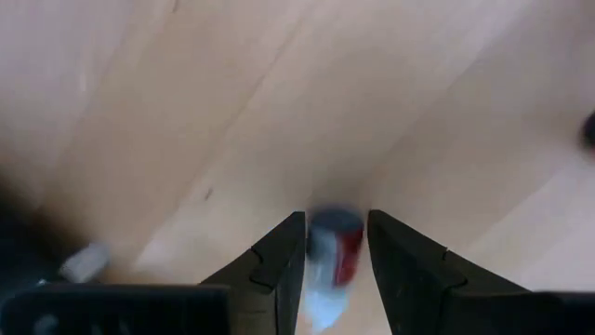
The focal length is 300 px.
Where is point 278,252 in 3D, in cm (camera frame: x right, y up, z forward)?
(-0.5, -1.9, 7.2)

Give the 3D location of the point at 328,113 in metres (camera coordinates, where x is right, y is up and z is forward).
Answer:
(0.010, 0.020, 0.104)

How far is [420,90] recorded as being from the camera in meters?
0.10

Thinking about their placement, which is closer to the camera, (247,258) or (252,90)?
(247,258)

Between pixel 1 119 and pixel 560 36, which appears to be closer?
pixel 560 36

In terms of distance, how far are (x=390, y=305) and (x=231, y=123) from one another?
7.8 cm

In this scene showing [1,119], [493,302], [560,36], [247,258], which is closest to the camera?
[493,302]

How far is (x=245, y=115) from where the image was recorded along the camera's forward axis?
0.351ft

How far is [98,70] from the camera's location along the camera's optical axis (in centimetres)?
10.7

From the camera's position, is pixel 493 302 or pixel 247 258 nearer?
pixel 493 302

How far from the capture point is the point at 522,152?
0.335 ft

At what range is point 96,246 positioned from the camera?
12.8cm

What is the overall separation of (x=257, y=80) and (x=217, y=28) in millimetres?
21

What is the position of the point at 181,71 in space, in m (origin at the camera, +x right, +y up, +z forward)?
(-0.041, 0.035, 0.104)

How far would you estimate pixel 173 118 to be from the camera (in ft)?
0.36

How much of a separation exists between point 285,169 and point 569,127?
96 mm

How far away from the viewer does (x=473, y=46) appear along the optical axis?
0.10 metres

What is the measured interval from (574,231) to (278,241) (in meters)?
0.11

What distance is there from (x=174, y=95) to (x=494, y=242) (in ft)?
0.42

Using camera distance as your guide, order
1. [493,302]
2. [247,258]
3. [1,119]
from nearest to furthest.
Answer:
[493,302] < [247,258] < [1,119]

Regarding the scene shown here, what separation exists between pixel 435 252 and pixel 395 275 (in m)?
0.01

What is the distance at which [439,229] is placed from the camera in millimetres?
113

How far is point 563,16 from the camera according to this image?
90 millimetres
